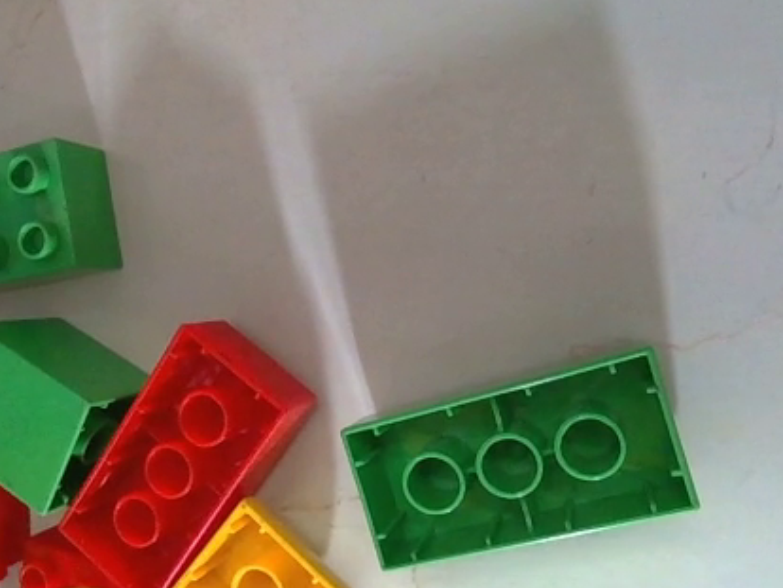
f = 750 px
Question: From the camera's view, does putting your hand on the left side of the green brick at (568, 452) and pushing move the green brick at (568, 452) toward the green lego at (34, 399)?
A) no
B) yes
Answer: A) no

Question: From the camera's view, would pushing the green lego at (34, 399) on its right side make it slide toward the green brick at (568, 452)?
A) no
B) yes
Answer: A) no

